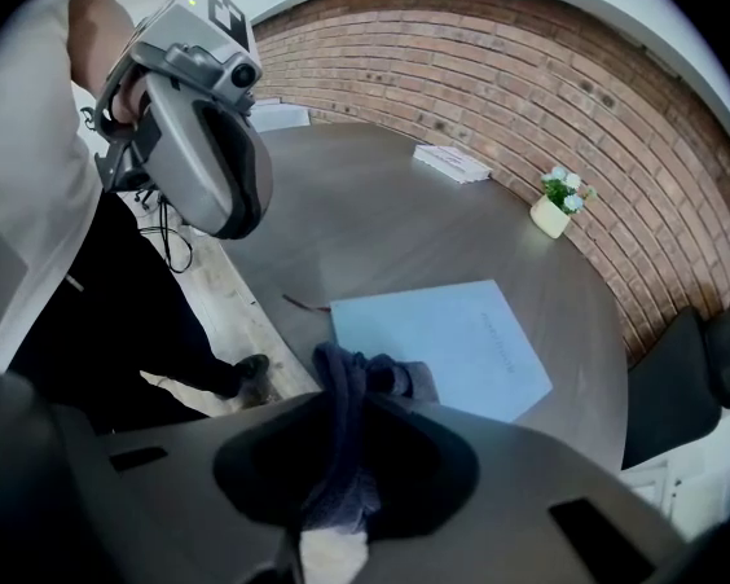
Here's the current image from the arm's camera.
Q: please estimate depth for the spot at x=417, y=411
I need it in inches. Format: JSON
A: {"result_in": 3.0}
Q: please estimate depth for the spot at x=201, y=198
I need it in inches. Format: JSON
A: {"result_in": 2.5}
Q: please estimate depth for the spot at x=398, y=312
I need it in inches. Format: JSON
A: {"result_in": 7.2}
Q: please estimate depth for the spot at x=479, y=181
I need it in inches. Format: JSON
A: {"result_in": 20.3}
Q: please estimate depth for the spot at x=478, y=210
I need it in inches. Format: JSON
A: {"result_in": 15.0}
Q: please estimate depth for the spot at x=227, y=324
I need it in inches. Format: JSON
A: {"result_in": 34.0}
